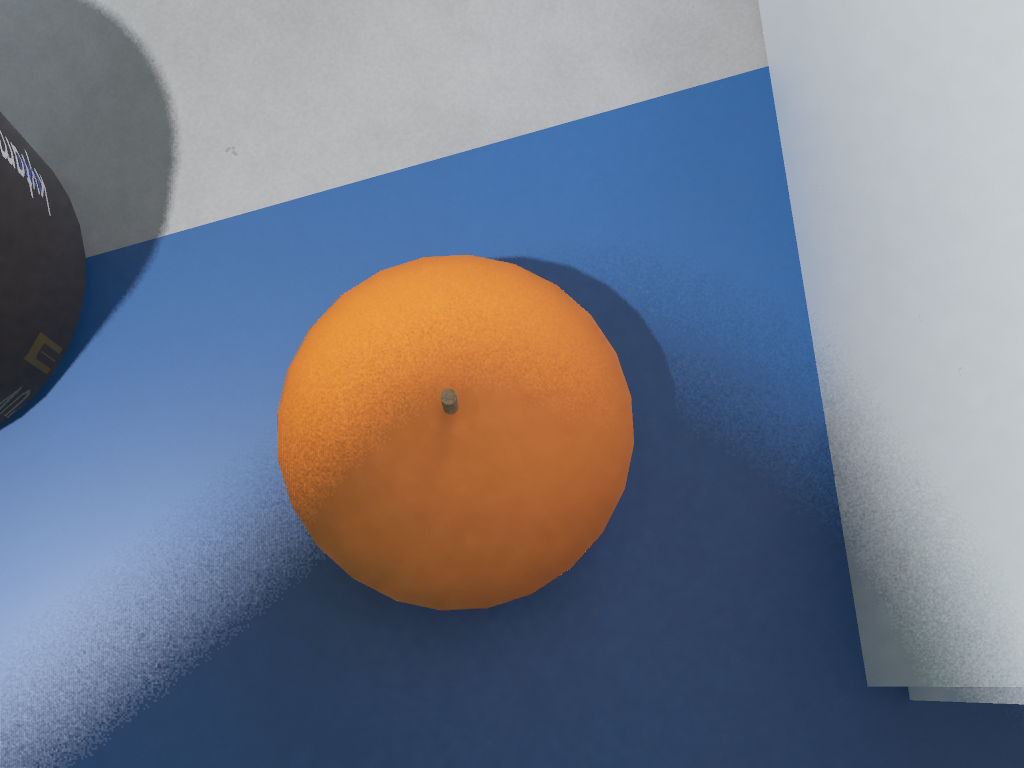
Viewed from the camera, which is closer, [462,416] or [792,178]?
[462,416]

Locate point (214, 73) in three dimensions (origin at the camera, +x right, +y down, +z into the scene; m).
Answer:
(-0.059, -0.062, 0.354)

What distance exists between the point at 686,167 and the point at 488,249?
0.042m

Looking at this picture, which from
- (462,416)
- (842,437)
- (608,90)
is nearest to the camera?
(462,416)

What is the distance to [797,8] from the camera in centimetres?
32.0

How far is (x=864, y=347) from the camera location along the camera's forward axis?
0.301m

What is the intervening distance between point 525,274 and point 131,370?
0.087m

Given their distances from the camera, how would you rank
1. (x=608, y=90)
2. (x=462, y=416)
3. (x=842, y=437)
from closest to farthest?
(x=462, y=416) < (x=842, y=437) < (x=608, y=90)

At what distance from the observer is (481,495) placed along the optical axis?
28.5 cm

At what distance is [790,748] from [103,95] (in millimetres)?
184

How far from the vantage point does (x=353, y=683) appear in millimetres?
334

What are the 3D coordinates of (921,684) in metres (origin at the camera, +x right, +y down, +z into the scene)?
(0.067, 0.049, 0.290)

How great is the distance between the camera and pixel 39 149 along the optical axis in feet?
1.153

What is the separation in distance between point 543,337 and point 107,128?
4.45 inches

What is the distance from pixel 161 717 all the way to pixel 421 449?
8.7 centimetres

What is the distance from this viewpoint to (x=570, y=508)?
292 millimetres

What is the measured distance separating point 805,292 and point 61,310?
0.141 meters

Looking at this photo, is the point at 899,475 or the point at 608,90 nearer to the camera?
the point at 899,475

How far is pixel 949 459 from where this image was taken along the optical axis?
0.255 meters

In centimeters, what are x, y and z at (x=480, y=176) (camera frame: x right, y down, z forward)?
(-0.6, -4.1, 35.0)

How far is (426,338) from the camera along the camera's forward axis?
0.944 feet

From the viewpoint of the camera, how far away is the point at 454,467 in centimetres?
28.4
